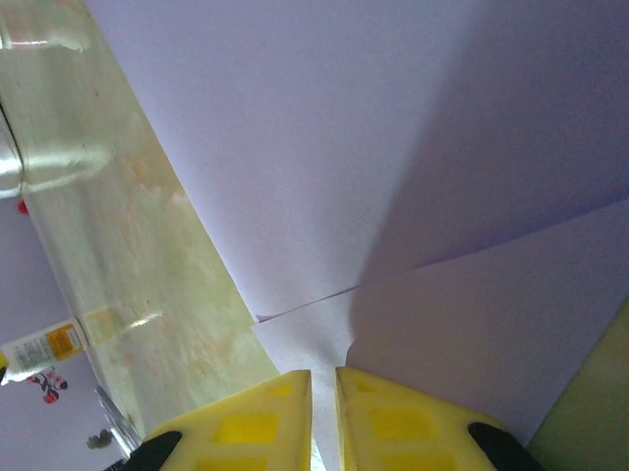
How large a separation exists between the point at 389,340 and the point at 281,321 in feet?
0.13

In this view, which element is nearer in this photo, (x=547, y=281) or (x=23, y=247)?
(x=547, y=281)

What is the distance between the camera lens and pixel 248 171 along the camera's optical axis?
0.09 metres

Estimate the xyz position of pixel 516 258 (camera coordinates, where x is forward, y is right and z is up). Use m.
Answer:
(0.053, 0.028, -0.003)

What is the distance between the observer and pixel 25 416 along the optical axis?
1.914ft

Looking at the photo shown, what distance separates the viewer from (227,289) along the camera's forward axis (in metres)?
0.13

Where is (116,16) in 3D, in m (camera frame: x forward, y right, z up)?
(0.121, -0.064, 0.071)

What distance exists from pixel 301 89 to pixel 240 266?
60 mm

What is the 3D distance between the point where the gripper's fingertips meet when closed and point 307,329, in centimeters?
1.4

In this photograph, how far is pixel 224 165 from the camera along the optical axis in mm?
101

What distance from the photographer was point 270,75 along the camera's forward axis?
0.253 feet

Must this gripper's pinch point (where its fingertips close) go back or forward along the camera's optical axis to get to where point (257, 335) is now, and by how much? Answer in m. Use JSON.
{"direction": "forward", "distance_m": 0.028}

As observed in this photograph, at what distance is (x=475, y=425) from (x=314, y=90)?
0.06 meters

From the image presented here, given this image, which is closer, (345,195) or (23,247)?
(345,195)

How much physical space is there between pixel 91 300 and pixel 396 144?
0.38 meters

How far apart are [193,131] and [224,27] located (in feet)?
0.11

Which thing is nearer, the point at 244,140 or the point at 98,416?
the point at 244,140

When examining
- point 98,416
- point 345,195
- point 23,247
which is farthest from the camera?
point 98,416

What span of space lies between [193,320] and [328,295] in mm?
95

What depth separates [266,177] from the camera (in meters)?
0.09

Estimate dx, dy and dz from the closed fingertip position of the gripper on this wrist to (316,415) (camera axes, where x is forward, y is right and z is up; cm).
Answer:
(1.5, -0.2, -1.4)

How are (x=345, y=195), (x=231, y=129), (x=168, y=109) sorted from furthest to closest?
(x=168, y=109), (x=231, y=129), (x=345, y=195)

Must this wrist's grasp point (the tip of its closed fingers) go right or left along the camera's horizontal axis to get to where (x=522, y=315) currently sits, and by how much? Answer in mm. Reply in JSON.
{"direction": "right", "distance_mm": 28}

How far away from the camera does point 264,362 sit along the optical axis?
0.12 metres

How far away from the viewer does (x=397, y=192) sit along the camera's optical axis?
65 mm

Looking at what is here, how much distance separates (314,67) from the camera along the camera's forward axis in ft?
0.22

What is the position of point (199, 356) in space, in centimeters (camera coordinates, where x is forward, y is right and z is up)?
(17.2, -5.3, -5.4)
